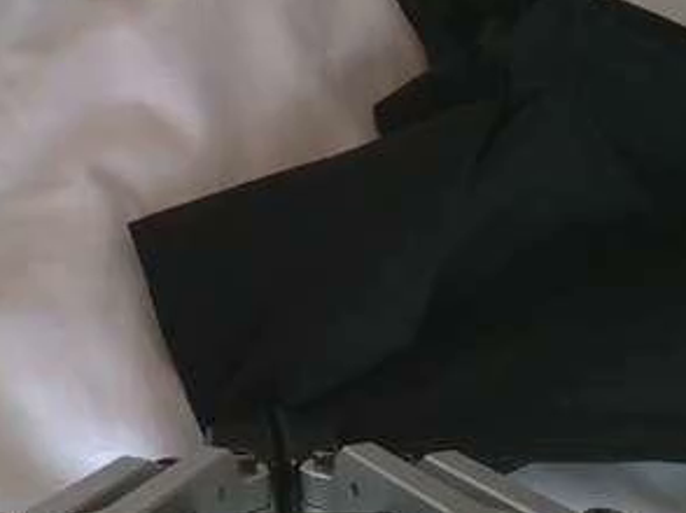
(1) How far does the surface at (192,1) lie from the point of view of this shot? A rough figure will do.
Solution: 0.33 m
(2) The surface at (369,248) and the surface at (656,159): which is further from the camera?
Solution: The surface at (656,159)
(3) Can you tell how far the surface at (267,262) is from the camera? A rough figure will do.
Solution: 0.25 m
(4) I'm wondering how far the surface at (656,159) is from the surface at (369,248). A rough figure will do.
Solution: 0.16 m
(5) Please give distance of the surface at (192,1) from the surface at (661,360). A rough figure will do.
Solution: 0.20 m
